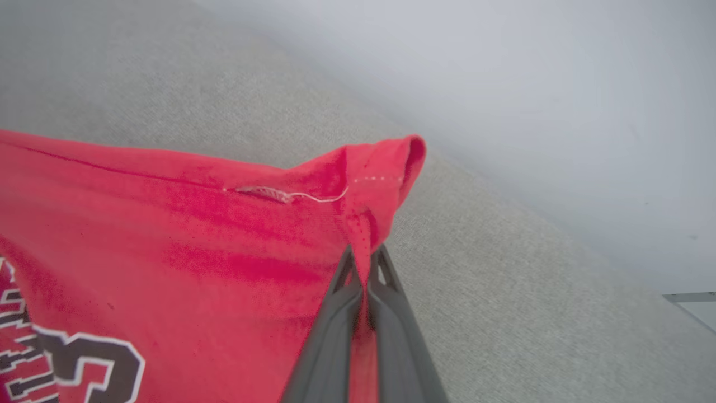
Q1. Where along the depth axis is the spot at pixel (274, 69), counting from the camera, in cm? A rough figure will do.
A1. 31

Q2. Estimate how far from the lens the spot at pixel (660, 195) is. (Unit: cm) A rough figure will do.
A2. 30

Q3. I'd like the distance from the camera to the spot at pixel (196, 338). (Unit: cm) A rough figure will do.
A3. 19

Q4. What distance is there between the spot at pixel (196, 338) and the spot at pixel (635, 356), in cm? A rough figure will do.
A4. 36

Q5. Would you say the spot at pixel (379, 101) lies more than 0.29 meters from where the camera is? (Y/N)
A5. Y

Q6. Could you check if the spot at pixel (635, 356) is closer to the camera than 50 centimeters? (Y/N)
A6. Y

